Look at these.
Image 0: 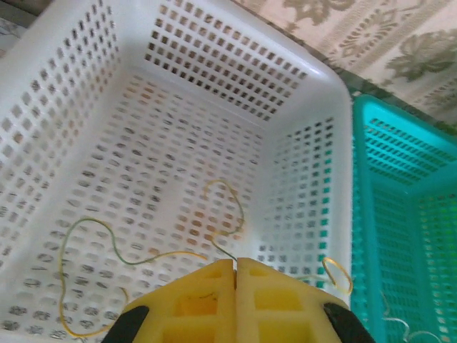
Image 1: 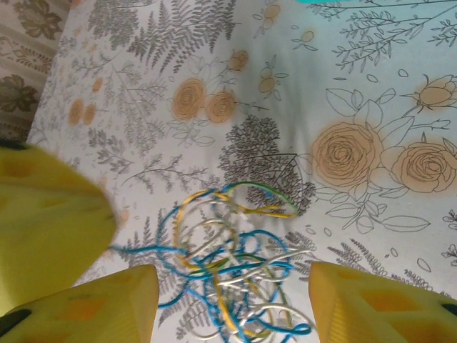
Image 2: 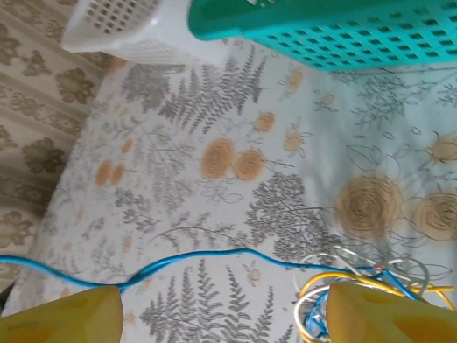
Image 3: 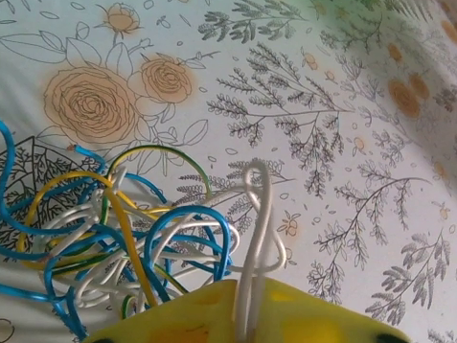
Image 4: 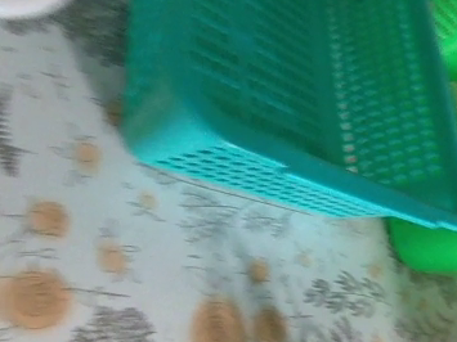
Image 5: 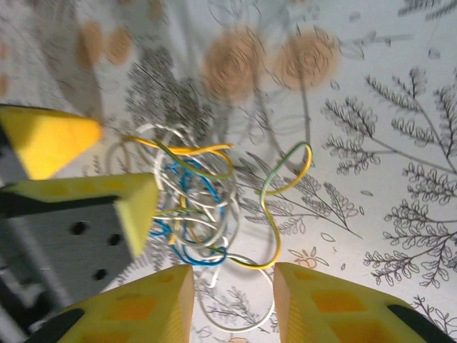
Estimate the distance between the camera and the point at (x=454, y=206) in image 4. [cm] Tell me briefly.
34.1 centimeters from the camera.

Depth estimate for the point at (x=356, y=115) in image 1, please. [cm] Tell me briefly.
I'd say 16.4 centimeters.

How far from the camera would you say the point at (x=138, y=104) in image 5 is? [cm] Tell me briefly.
Looks like 19.9 centimeters.

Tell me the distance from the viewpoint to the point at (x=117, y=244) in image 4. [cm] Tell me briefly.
Its depth is about 27.8 centimeters.

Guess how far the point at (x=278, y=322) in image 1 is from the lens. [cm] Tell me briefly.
Depth: 16.9 centimeters.

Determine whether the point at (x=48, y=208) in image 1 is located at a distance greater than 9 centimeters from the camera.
no

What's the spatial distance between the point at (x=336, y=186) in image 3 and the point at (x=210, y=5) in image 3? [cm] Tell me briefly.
About 13.5 centimeters.

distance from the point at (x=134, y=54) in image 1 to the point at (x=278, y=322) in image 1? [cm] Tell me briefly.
It's about 30.5 centimeters.

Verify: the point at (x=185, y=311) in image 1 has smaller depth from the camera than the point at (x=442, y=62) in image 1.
no

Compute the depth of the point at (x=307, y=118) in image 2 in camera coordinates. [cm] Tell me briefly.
Approximately 26.4 centimeters.

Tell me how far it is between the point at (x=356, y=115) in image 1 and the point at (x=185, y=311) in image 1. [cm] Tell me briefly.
Roughly 18.4 centimeters in a straight line.

